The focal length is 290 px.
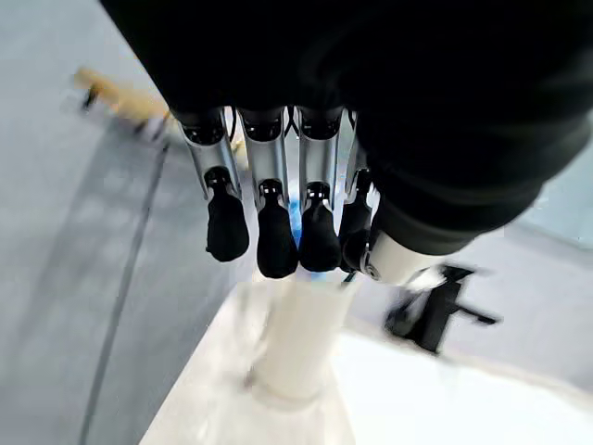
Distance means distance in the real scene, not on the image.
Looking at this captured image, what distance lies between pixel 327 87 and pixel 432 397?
22.24 inches

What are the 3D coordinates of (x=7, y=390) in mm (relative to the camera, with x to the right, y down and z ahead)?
(-543, 278, 521)

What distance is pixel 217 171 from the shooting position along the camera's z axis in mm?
115

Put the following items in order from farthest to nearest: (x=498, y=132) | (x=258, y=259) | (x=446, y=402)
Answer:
1. (x=446, y=402)
2. (x=258, y=259)
3. (x=498, y=132)

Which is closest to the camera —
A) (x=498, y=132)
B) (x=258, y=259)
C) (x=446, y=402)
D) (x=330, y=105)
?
(x=498, y=132)

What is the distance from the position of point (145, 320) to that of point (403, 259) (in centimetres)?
58.3

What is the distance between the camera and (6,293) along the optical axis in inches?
20.23

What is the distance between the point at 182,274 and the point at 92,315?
0.573 ft

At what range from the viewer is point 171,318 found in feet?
1.806

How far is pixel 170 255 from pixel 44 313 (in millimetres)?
244

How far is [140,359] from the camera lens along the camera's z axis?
1.793 feet

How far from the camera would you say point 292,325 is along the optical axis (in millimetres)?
278

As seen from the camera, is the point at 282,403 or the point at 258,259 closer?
the point at 258,259

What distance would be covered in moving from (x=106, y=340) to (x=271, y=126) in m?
0.603

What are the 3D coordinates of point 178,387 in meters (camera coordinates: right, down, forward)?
(-0.110, 0.129, 0.254)

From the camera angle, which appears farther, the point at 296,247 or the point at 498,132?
the point at 296,247

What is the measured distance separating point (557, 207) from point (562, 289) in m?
0.181

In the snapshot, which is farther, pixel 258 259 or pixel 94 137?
pixel 94 137

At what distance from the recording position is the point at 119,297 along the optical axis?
53.8cm

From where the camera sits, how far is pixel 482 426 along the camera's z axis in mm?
496

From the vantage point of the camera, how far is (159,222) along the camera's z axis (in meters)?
0.541

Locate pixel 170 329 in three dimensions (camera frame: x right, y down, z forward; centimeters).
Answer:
(-25.2, 17.1, 55.1)

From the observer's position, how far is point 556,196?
0.611 metres
